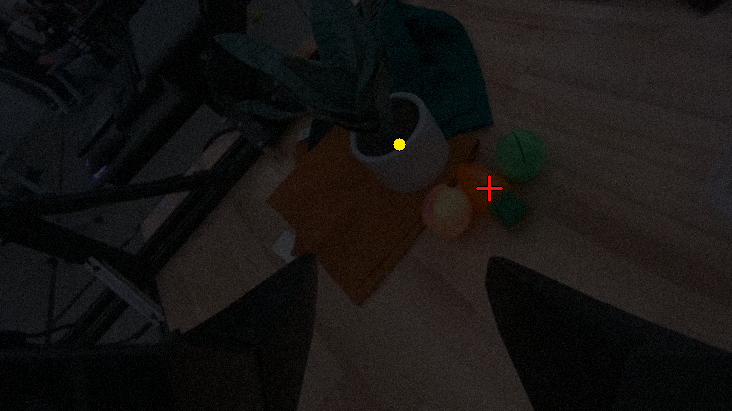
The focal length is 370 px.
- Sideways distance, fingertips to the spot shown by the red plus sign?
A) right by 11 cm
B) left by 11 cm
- A
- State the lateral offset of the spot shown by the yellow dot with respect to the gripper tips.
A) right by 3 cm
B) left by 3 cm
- A
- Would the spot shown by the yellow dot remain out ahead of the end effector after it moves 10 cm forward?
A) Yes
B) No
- A
